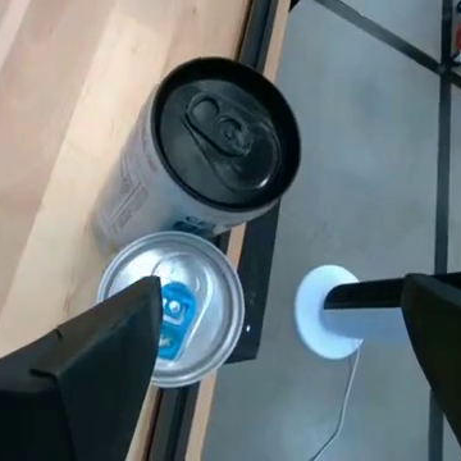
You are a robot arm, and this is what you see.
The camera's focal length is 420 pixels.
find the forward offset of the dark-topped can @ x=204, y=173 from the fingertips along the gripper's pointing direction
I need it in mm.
The dark-topped can @ x=204, y=173 is 34mm ahead.
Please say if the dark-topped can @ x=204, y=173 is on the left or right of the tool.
The answer is left.
